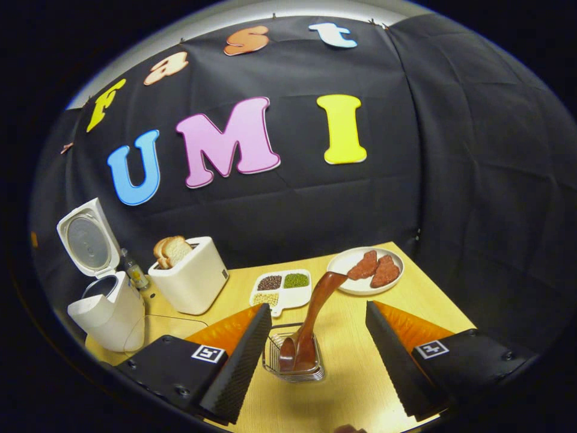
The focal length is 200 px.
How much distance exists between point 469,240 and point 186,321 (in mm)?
983

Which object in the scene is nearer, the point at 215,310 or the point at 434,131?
the point at 215,310

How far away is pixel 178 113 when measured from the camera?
0.556 meters

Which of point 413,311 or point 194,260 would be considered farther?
point 194,260

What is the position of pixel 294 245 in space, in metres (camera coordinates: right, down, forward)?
(0.023, 0.125, 0.725)

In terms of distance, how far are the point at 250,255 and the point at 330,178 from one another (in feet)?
1.453

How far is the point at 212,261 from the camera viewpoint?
1.691 feet

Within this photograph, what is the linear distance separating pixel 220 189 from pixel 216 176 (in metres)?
0.053

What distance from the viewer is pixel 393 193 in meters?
0.689

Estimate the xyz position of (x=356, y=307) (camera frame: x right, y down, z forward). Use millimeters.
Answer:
(137, 216, 345)

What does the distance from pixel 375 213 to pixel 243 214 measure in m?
0.506

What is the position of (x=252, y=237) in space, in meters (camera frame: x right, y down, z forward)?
(-0.134, 0.086, 0.707)

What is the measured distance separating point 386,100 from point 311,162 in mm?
459

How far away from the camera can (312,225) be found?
0.708m

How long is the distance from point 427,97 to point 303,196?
736 mm

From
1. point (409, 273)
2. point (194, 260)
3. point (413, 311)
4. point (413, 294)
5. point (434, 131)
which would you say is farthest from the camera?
point (434, 131)

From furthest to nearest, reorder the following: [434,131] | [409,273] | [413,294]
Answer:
1. [434,131]
2. [409,273]
3. [413,294]

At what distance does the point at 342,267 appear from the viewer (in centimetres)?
49.8

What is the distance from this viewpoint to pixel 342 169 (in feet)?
2.154

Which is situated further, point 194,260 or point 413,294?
point 194,260

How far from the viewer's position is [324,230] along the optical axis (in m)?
0.715

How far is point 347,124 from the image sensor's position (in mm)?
610

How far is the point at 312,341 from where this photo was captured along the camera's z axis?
0.206 m
